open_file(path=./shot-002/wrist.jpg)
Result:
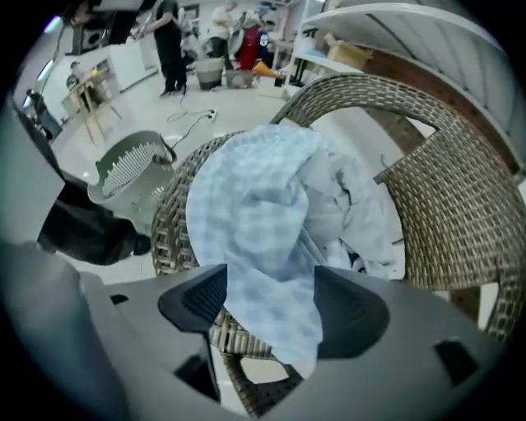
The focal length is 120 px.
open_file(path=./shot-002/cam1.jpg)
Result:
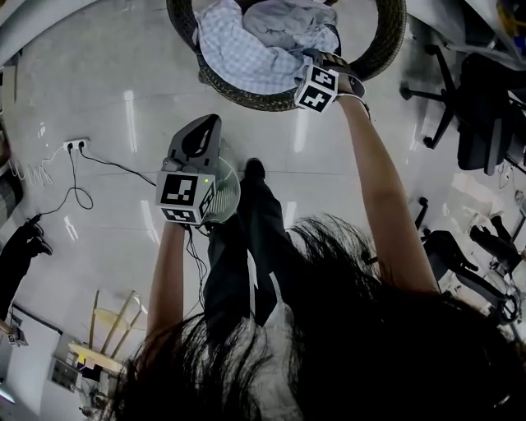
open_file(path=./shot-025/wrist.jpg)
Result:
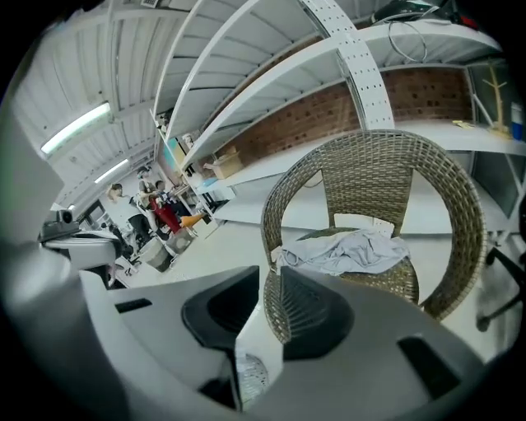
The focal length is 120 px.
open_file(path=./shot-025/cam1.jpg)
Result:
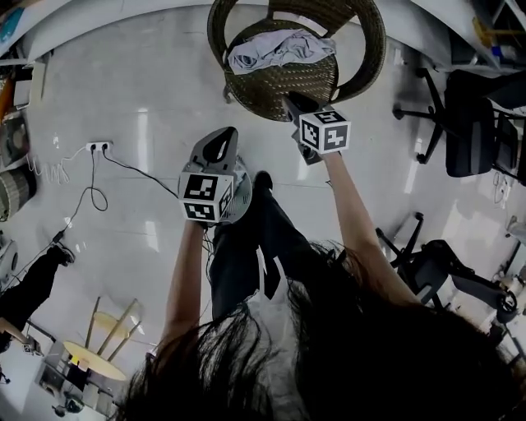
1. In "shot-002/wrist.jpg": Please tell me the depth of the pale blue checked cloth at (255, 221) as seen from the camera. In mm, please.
163 millimeters.
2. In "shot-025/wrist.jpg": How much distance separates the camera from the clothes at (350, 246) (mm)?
283 millimeters.
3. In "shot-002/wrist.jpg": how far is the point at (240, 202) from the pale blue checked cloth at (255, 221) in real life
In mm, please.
35 millimeters.
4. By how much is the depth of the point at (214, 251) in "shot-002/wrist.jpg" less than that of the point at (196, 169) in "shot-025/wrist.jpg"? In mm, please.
2272 millimeters.
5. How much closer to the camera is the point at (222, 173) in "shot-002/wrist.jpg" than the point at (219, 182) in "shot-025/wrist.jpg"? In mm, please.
1031 millimeters.
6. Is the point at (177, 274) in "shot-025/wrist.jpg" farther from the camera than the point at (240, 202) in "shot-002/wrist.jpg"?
Yep.
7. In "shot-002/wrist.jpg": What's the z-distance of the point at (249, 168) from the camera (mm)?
194 millimeters.
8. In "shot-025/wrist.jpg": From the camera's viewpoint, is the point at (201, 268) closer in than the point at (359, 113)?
Nope.
